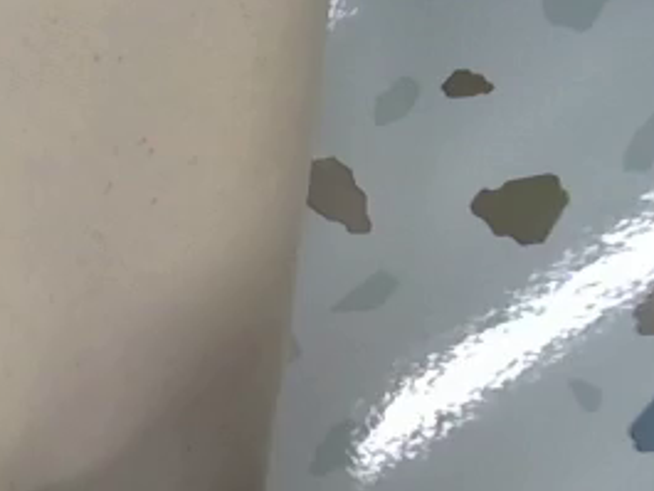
Depth estimate for the point at (11, 334), please. Answer: 143 mm
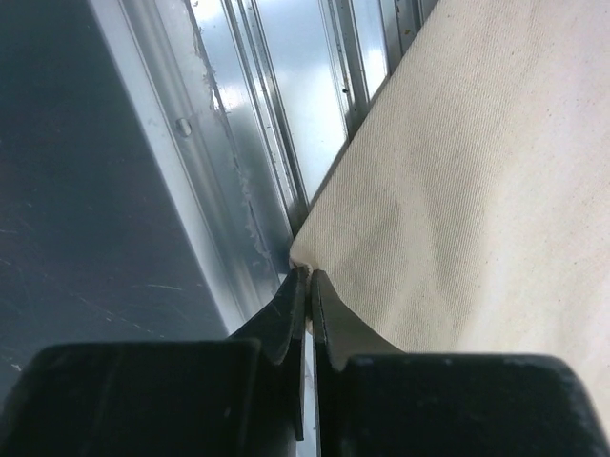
Depth estimate for the point at (281, 96), please. Answer: 126 mm
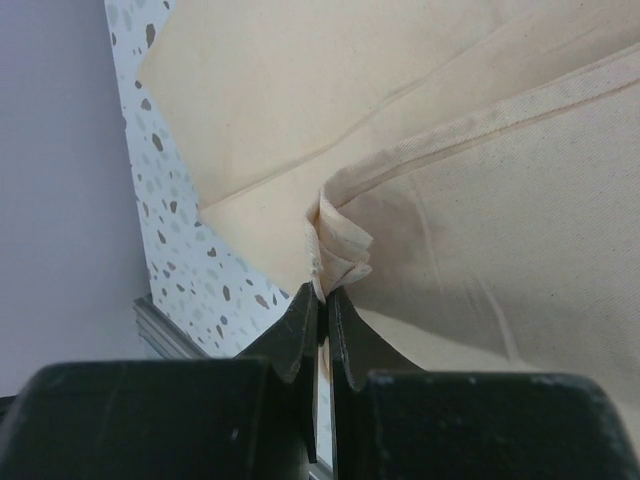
Depth estimate for the point at (407, 37), please. Answer: 199 mm
